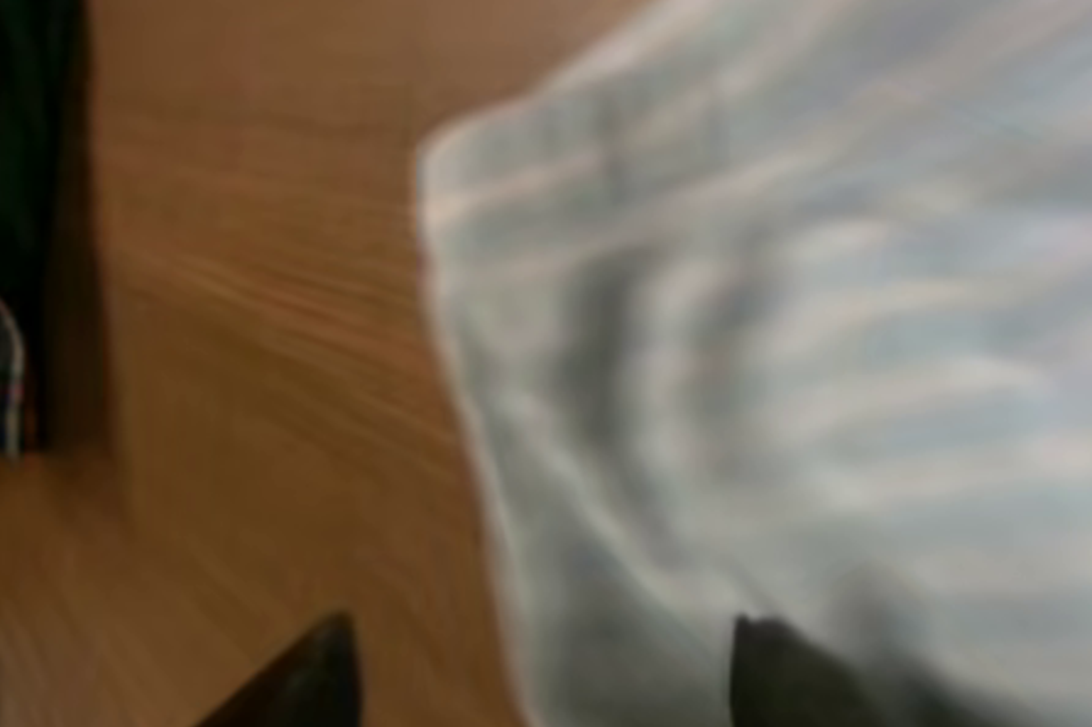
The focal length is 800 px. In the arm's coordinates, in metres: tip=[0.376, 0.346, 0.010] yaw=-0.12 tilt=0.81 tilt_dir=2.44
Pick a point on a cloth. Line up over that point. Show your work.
Cloth: pixel (892, 250)
Going straight down, the gripper lands at: (662, 611)
Gap right in the image ≈ 0.032 m
Gap up in the image ≈ 0.047 m
Image right, in the arm's axes = (cos(yaw), sin(yaw)) = (cos(-0.12), sin(-0.12)) = (0.993, -0.120)
Image up, in the arm's axes = (-sin(yaw), cos(yaw)) = (0.120, 0.993)
Move = gap right · image right + gap up · image up = 0.032 · (0.993, -0.120) + 0.047 · (0.120, 0.993) = (0.037, 0.043) m
New position = tip + move = (0.376, 0.346) + (0.037, 0.043) = (0.413, 0.389) m
Length of the move = √(0.037² + 0.043²) = 0.057 m
Lined up to begin with (within 0.02 m)? 0.057 ≥ 0.02, so no
